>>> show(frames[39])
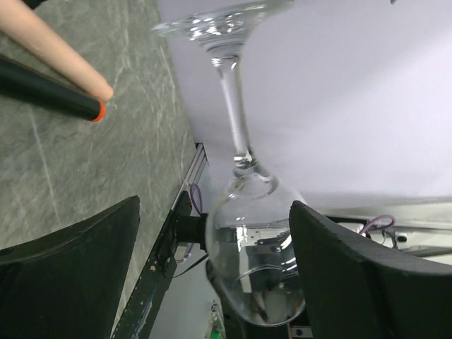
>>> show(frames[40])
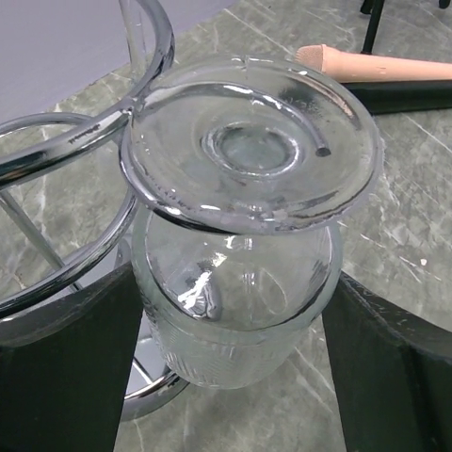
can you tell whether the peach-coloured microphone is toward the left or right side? Right
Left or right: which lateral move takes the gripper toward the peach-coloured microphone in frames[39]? Left
